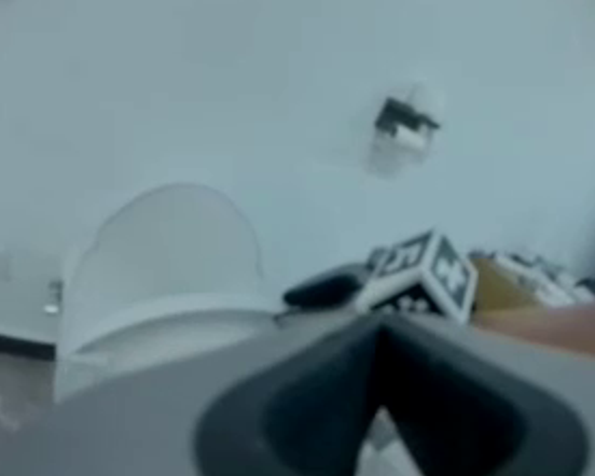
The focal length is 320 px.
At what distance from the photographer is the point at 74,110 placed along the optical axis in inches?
24.39

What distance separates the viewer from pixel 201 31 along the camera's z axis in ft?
1.99

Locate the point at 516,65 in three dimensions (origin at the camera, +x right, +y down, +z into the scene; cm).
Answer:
(81.2, -62.6, 91.8)

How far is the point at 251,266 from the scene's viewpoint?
62.0 cm

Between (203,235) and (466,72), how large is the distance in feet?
3.06

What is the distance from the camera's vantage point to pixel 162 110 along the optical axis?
0.68m

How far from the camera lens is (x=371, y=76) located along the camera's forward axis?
30.77 inches

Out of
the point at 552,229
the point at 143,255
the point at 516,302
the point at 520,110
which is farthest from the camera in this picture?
the point at 552,229

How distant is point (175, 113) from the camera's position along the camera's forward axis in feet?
2.27

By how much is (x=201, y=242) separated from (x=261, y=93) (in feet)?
1.26

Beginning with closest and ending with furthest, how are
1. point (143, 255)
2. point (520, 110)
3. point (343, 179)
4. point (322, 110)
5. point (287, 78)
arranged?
point (143, 255) < point (287, 78) < point (322, 110) < point (343, 179) < point (520, 110)

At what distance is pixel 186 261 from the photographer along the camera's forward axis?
0.57 meters

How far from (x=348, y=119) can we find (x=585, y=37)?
136.9 cm

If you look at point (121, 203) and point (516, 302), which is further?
point (516, 302)

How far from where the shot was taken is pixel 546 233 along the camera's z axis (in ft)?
5.72

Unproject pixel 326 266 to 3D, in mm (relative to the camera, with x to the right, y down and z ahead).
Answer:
(95, 95, 1113)

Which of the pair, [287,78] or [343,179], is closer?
[287,78]

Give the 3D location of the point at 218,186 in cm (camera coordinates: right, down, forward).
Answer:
(-20.0, -12.5, 82.7)

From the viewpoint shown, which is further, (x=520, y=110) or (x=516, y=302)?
(x=516, y=302)

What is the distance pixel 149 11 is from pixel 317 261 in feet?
2.75

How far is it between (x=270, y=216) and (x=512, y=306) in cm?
109.6

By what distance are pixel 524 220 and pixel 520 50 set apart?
3.219ft

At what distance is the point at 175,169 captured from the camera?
2.513ft
